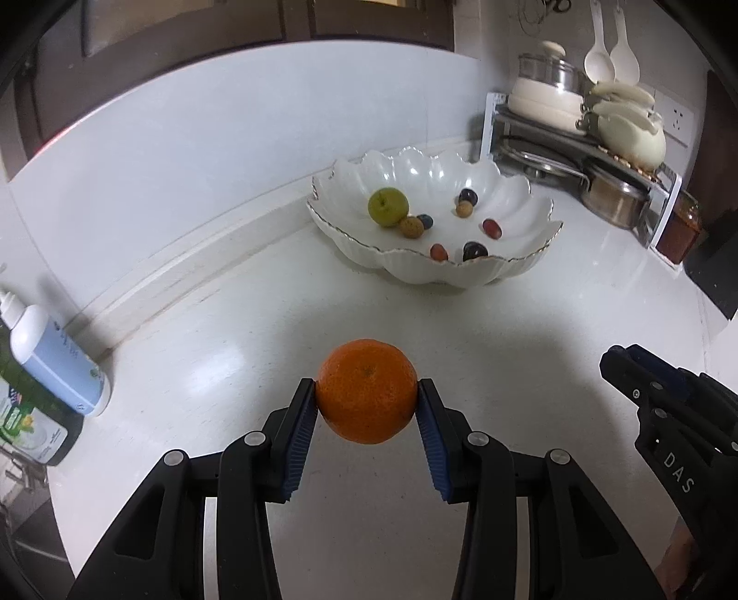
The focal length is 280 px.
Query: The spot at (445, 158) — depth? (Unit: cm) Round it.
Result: Roughly 37 cm
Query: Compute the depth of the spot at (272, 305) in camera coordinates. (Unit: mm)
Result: Roughly 271 mm
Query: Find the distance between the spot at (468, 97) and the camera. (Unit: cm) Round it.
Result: Roughly 43 cm
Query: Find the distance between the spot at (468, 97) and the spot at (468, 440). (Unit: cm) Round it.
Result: Roughly 62 cm
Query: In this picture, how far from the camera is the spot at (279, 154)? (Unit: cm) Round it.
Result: Roughly 29 cm
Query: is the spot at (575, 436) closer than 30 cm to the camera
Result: Yes
